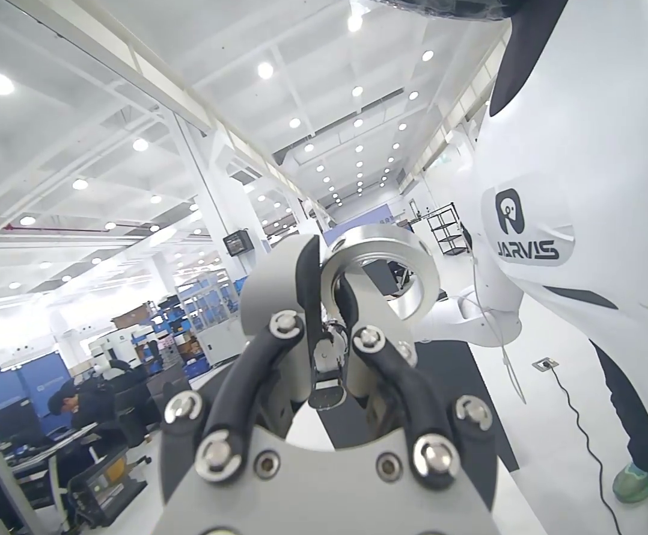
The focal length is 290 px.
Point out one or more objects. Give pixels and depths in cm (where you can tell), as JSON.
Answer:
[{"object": "floor socket", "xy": [545, 363], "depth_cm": 184.0}, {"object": "black cable", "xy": [601, 472]}, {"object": "high white beamed ceiling", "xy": [104, 64]}]

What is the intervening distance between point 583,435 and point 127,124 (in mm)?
5256

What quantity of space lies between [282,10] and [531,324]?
13.510 ft

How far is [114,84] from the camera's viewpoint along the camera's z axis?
306.1 centimetres

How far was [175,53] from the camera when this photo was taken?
314.2 cm

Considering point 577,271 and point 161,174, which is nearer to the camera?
point 577,271

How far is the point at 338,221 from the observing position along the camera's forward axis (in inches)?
268.56

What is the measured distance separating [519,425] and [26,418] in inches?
141.06

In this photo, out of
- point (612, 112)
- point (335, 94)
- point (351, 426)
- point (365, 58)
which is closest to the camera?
point (612, 112)

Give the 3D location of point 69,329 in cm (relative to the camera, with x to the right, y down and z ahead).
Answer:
(-529.5, 128.8, 579.2)

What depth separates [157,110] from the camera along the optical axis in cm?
366.7

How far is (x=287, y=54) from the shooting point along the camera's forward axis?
3771 millimetres

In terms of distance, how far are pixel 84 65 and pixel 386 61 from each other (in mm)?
4235

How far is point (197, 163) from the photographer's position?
4.142m

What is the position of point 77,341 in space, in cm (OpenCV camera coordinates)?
(-501.9, 150.7, 569.1)

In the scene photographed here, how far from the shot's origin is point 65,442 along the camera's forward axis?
227.7cm

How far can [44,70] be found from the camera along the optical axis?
2.570 meters
